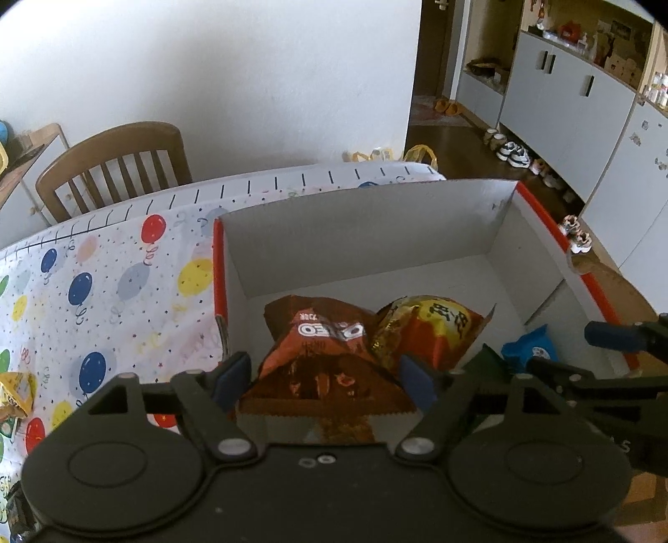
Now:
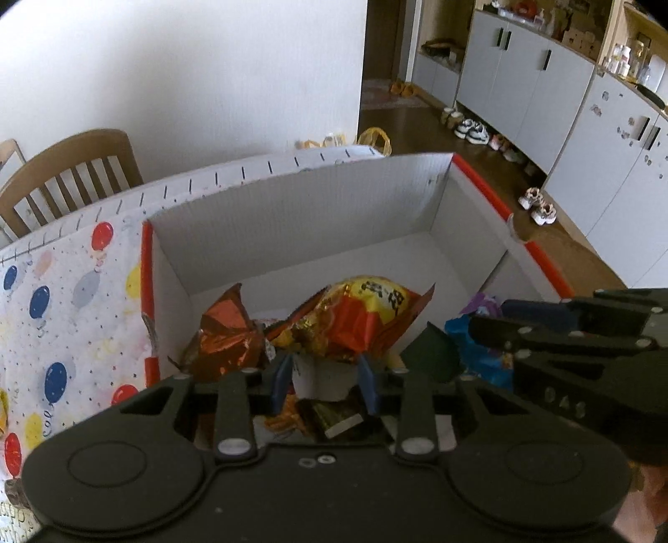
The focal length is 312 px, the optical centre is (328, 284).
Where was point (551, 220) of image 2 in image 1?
[587, 249]
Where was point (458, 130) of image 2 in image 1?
[500, 152]
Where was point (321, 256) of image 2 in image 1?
[383, 271]
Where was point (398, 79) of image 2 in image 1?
[442, 96]
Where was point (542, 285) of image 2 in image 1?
[594, 316]
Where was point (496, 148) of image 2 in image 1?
[536, 173]
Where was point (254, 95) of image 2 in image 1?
[306, 102]
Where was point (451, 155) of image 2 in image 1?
[516, 182]
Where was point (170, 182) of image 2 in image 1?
[226, 182]
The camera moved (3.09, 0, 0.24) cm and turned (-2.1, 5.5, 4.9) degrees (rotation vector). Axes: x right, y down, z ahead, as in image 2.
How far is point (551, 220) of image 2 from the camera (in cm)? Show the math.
In image 1: (587, 249)
Lens distortion: too large to triangulate
Depth by eye ≈ 139.2 cm
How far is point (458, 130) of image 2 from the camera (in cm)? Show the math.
In image 1: (500, 152)
Lens distortion: too large to triangulate
Depth by eye ≈ 185.5 cm
